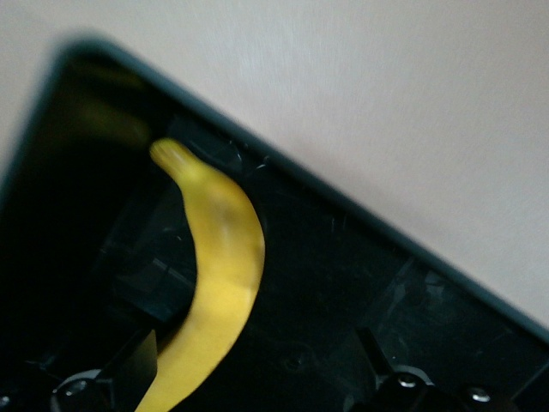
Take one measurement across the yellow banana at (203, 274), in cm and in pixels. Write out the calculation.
Real span ≈ 13.3 cm
Edges: (197, 387), (209, 166)
Span in the image = sqrt((209 - 197)^2 + (387 - 166)^2) = 221 px
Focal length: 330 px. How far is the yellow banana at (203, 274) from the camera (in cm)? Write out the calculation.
Depth = focal length * real span / span in the image = 330 * 13.3 / 221 = 19.9 cm
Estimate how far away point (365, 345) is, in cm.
12.9
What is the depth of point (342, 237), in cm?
21.2
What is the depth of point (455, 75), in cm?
18.7
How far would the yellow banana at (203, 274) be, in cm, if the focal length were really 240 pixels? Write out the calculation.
Depth = focal length * real span / span in the image = 240 * 13.3 / 221 = 14.4 cm
